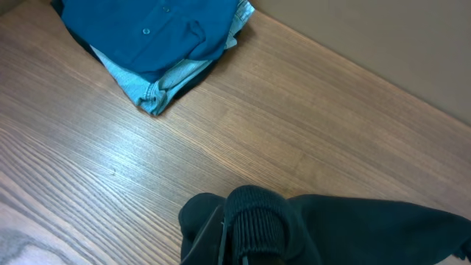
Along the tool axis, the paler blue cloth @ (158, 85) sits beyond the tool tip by 33 centimeters.
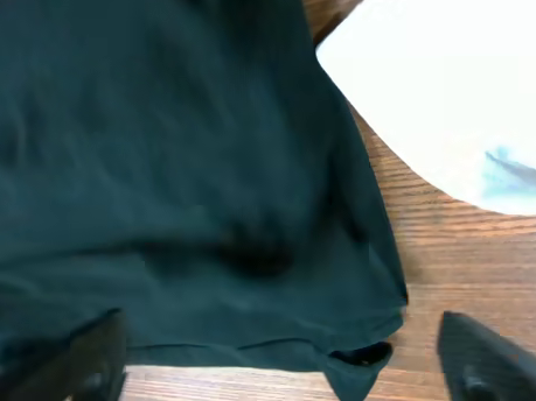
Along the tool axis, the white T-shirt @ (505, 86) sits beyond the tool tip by 6 centimeters.
